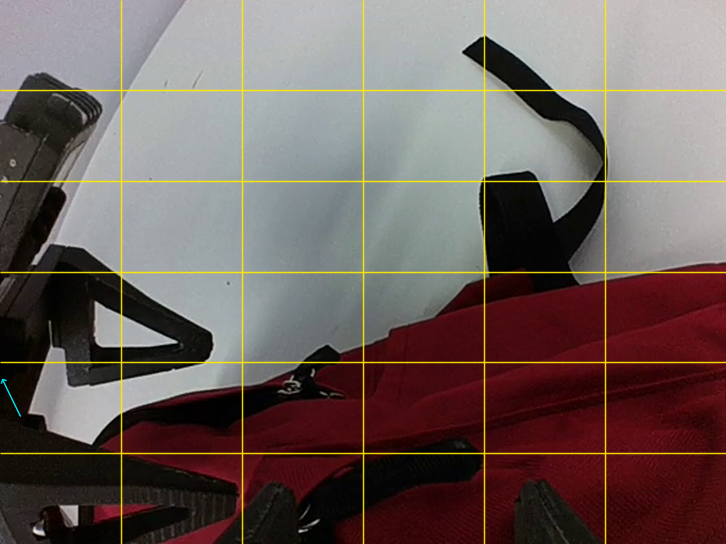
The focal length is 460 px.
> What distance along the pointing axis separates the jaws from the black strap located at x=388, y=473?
In the gripper's forward direction, the gap from the tips to the black strap located at x=388, y=473 measures 1.7 cm.
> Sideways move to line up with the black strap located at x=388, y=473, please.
The horizontal offset in the image from the tool tip to the black strap located at x=388, y=473 is 0.8 cm left.
